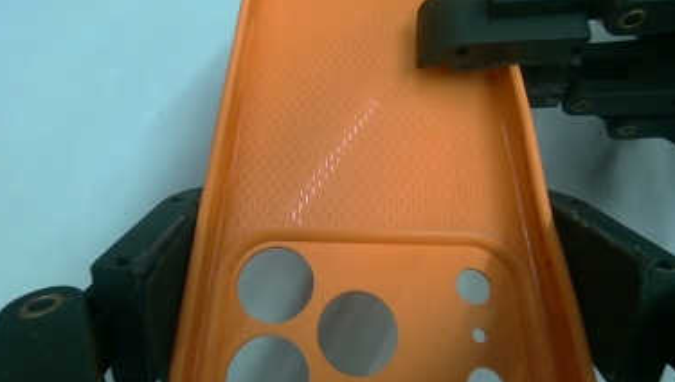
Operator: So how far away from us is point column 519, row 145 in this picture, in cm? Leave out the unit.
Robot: 8.9
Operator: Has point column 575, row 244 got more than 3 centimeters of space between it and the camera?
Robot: yes
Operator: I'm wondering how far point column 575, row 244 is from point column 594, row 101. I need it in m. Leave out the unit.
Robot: 0.058
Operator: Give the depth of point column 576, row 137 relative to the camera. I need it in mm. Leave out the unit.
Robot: 183
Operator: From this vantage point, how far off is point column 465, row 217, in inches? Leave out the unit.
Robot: 3.4
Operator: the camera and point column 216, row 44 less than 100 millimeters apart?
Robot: no
